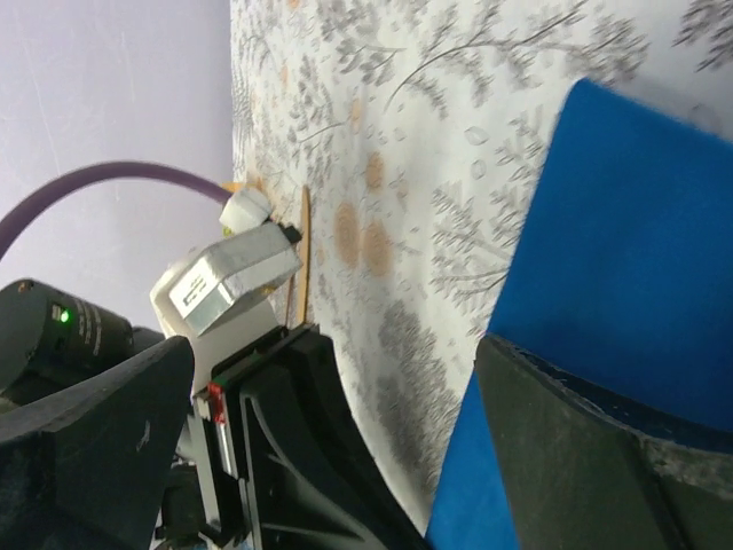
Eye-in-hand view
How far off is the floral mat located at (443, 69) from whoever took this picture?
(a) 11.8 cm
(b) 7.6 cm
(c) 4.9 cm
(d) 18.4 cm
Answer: d
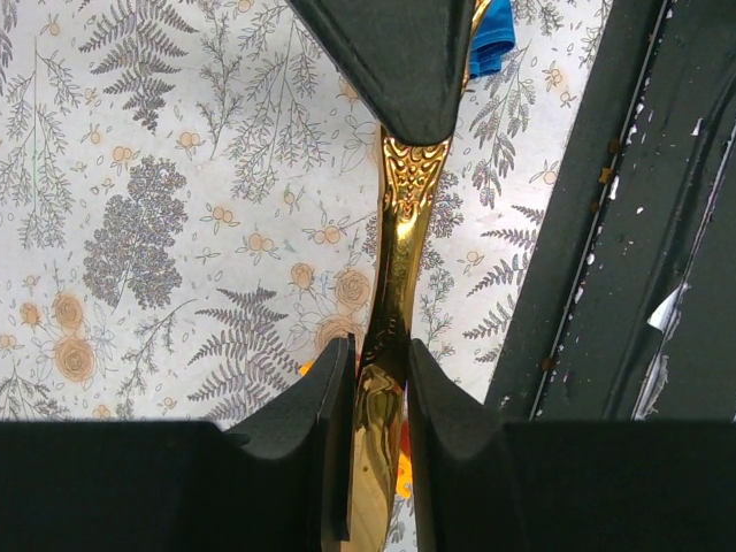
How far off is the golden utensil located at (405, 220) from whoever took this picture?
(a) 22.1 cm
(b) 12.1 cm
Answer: b
